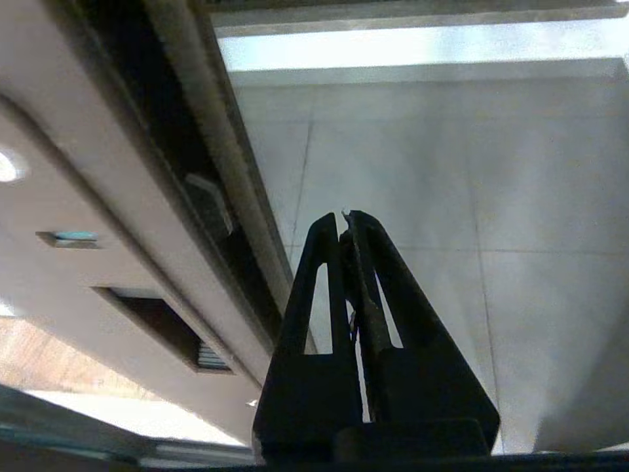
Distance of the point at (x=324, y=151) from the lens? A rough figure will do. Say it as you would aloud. Five feet.
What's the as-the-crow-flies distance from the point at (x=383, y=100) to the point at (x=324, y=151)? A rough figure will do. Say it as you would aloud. One foot.
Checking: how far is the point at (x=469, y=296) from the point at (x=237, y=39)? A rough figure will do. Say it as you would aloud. Four feet.
